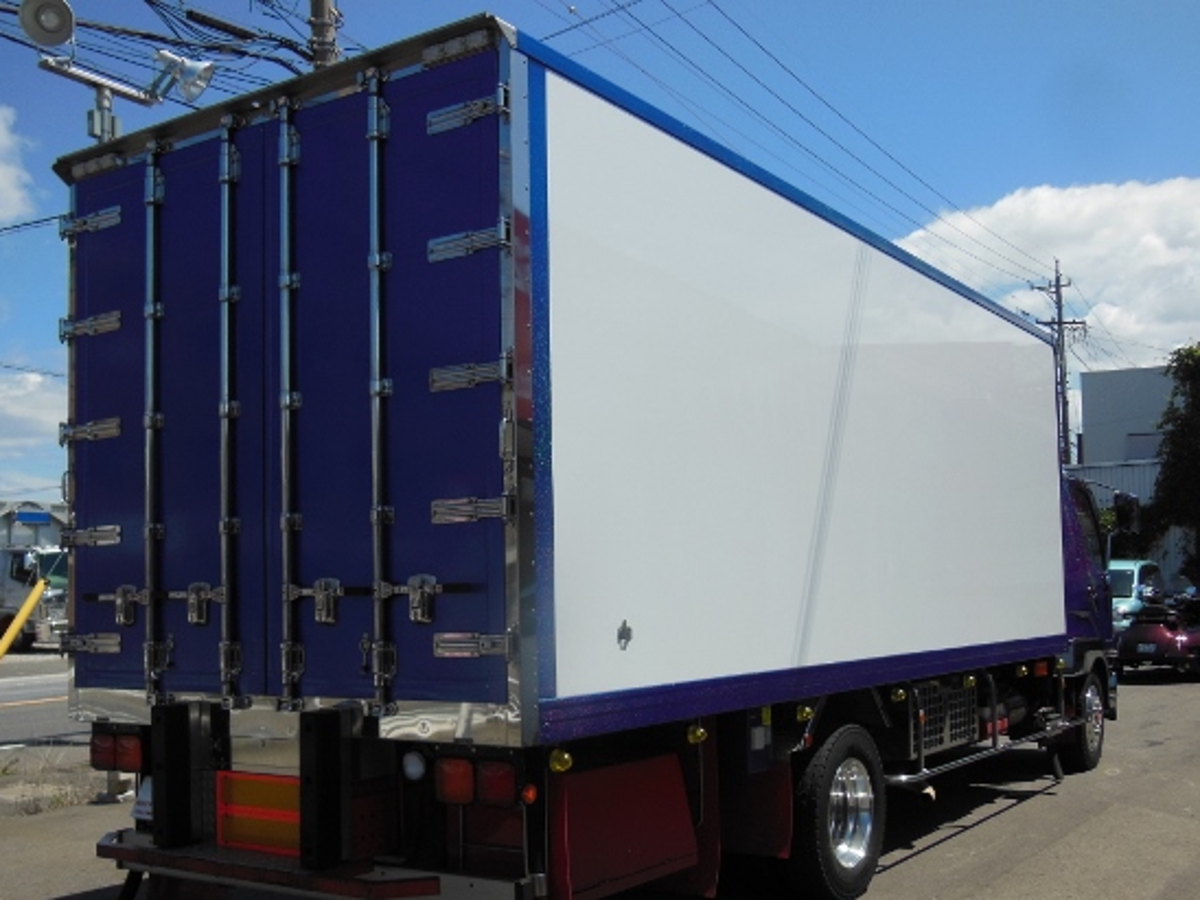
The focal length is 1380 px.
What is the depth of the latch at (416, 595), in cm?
468.9
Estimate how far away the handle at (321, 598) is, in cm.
500.0
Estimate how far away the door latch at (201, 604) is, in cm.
523.5
